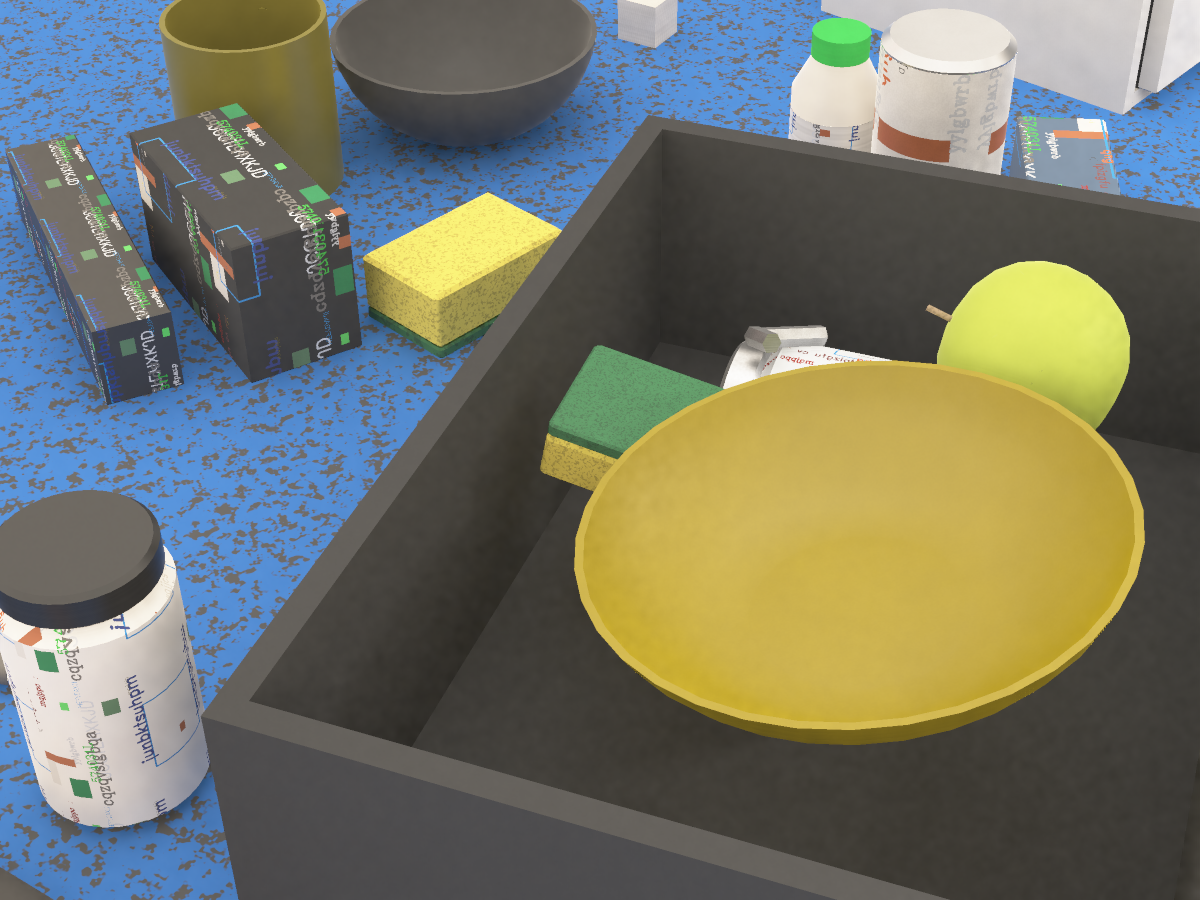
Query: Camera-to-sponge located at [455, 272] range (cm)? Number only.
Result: 90.5
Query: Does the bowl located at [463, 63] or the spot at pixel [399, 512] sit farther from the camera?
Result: bowl located at [463, 63]
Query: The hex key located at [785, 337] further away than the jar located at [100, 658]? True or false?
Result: true
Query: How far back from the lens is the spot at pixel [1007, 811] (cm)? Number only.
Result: 68.0
